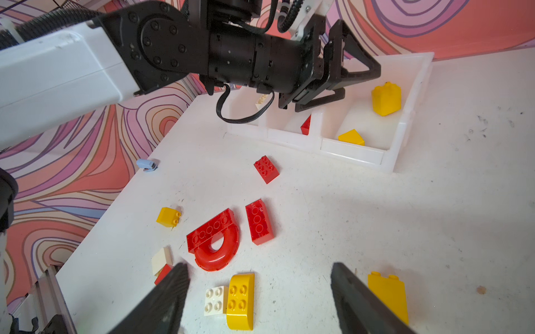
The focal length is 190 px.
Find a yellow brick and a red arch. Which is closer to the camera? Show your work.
Yellow brick: pixel (241, 301), depth ≈ 25.7 cm
Red arch: pixel (216, 245), depth ≈ 34.9 cm
Comparison: 25.7 < 34.9
Closer to the camera: yellow brick
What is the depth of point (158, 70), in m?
0.18
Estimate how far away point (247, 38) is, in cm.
20.8
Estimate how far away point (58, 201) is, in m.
0.55
